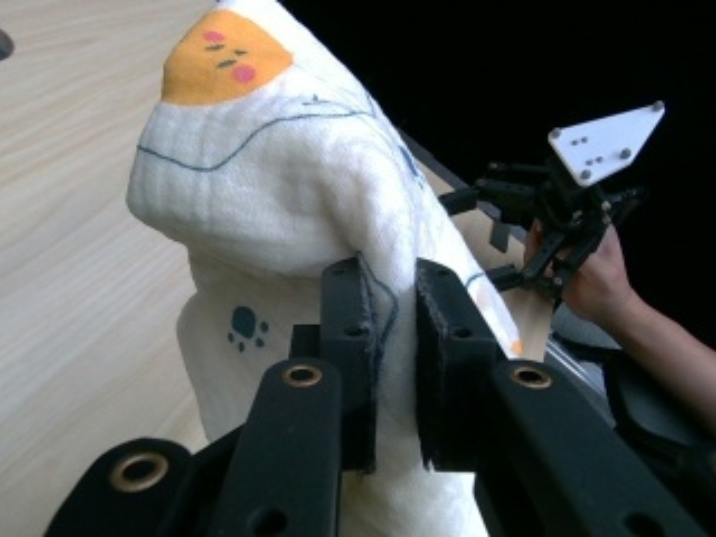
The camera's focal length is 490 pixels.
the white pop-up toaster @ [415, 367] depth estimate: no white pop-up toaster in this image
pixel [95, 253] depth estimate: 29.8 cm
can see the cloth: YES
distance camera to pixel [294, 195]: 10.9 cm
